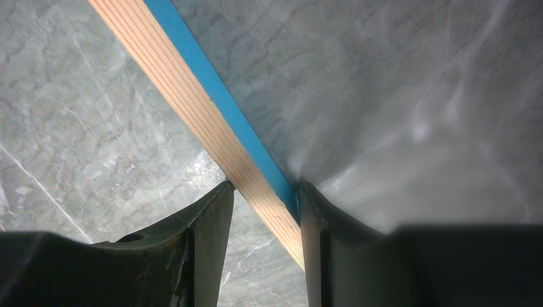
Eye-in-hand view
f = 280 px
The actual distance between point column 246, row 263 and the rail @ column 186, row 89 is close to 5.2 inches.
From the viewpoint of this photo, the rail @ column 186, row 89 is 4.3 inches away.
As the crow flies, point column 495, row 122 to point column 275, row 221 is 4.6 inches.
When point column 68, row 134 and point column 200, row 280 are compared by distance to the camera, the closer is point column 200, row 280.
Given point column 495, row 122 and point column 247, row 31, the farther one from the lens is point column 495, row 122.
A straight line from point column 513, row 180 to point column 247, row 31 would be 6.2 inches long.
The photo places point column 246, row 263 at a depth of 7.6 inches.
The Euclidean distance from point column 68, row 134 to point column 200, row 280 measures 4.1 inches.
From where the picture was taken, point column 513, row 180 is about 5.8 inches away.
